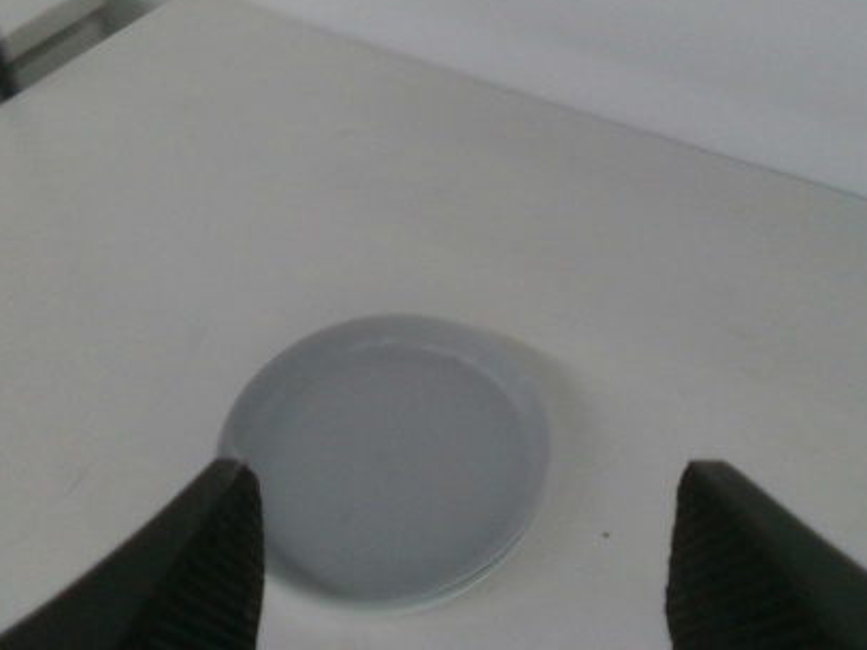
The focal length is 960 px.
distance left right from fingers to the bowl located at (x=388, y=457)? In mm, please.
left 24
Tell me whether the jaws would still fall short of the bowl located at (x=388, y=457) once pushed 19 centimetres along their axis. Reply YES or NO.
YES
